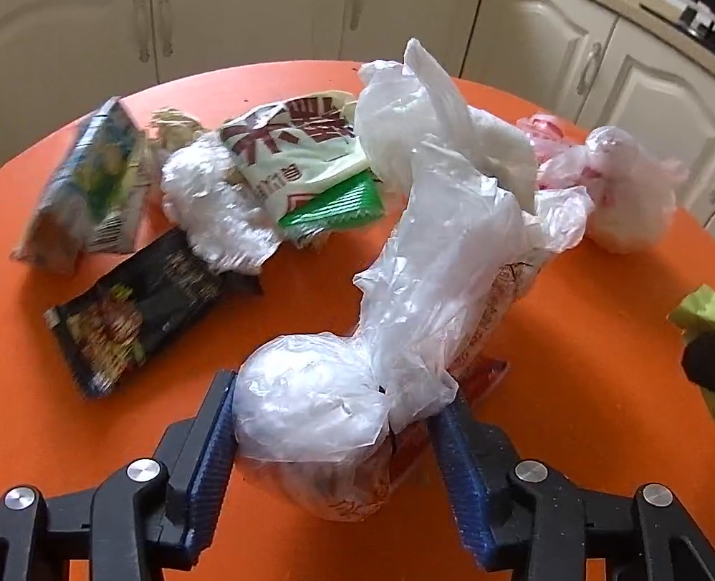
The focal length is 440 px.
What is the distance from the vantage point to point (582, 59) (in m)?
0.933

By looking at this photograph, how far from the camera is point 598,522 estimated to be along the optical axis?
6.6cm

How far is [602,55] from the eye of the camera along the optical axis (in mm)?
882

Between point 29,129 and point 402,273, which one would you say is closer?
point 402,273

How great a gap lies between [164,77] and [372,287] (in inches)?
34.04

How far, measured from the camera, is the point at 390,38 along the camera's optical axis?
3.219 ft

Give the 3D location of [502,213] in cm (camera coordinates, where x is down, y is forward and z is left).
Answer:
(-1.8, 10.3, -3.4)

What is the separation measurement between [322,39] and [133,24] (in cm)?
41.7

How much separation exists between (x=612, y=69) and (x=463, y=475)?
3.752ft

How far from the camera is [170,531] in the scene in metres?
0.065

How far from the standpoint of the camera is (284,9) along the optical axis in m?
0.788

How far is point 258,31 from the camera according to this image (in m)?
0.801

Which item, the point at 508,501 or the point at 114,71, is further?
the point at 114,71

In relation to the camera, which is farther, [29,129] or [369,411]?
[29,129]

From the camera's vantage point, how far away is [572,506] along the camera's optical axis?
0.066 metres

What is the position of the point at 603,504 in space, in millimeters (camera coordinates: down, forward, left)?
(41, 70, -47)

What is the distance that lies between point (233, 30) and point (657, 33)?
933 mm

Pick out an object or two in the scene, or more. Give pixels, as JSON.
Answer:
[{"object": "knotted clear bag", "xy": [312, 409]}]
